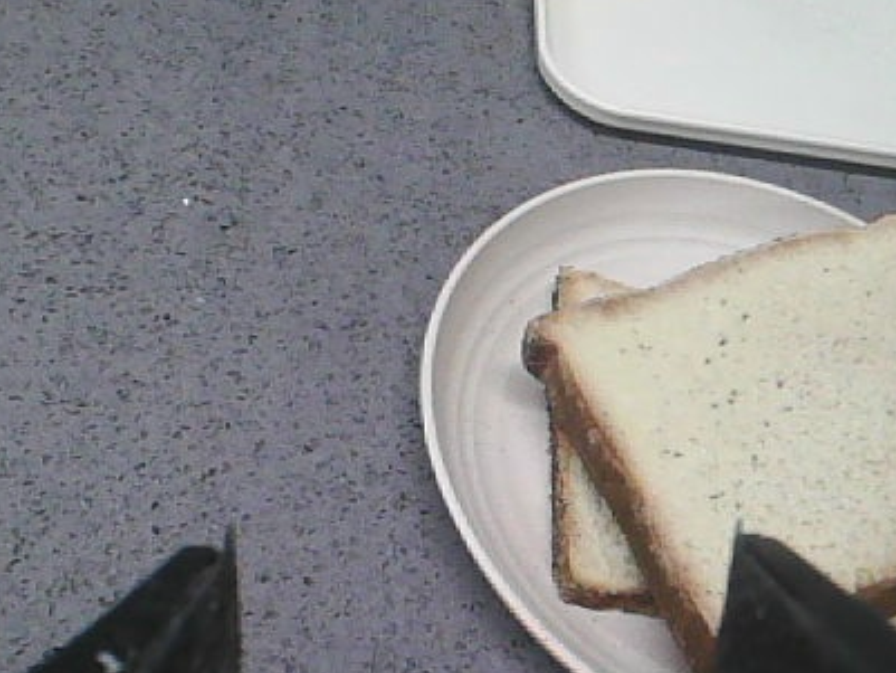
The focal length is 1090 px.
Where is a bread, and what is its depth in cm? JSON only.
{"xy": [798, 392], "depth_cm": 29.4}
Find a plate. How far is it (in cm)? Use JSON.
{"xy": [640, 226], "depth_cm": 37.0}
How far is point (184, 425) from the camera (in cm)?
30.4
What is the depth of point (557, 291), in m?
0.34
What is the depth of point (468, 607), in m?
0.29
